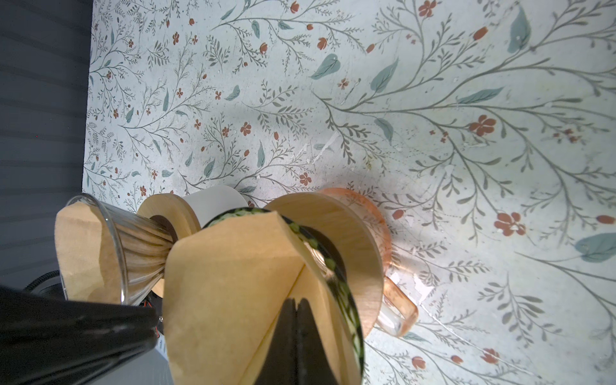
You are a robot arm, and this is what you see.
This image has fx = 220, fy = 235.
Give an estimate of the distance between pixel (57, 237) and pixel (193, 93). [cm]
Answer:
~22.8cm
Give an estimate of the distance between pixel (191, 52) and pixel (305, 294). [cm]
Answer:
~35.8cm
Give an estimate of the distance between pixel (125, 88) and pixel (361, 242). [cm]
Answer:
~50.4cm
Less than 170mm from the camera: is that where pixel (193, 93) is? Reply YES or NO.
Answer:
NO
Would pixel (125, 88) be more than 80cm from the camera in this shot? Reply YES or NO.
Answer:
NO
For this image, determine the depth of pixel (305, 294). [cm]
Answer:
~11.2cm
